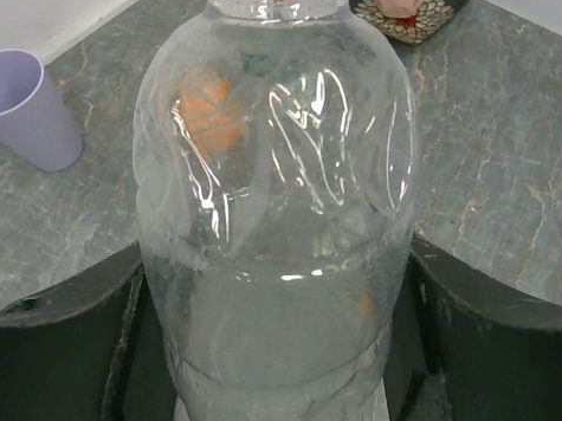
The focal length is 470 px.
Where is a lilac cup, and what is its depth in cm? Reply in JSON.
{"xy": [5, 91], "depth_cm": 49.3}
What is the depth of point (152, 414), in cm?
9.7
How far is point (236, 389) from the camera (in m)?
0.082
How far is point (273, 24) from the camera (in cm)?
7.4
